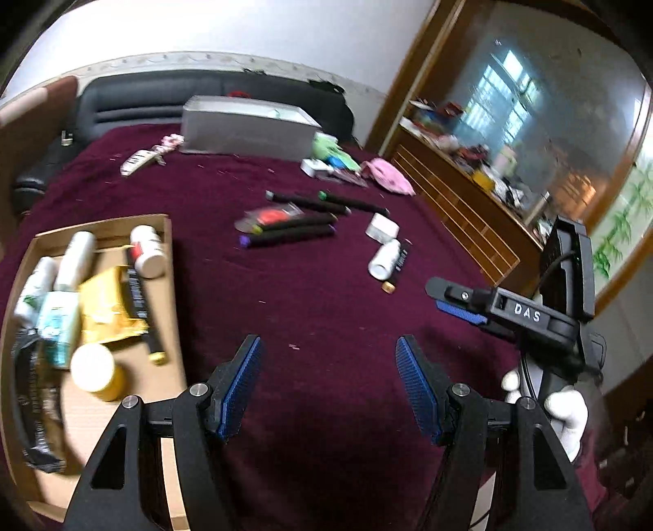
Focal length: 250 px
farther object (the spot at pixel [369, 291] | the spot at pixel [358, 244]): the spot at pixel [358, 244]
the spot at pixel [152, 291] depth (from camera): 0.210 m
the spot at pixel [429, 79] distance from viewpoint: 1.085 m
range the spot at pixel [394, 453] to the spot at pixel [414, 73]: 1.914 m
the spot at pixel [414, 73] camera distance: 1.200 m
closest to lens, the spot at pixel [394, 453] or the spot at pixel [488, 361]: the spot at pixel [394, 453]
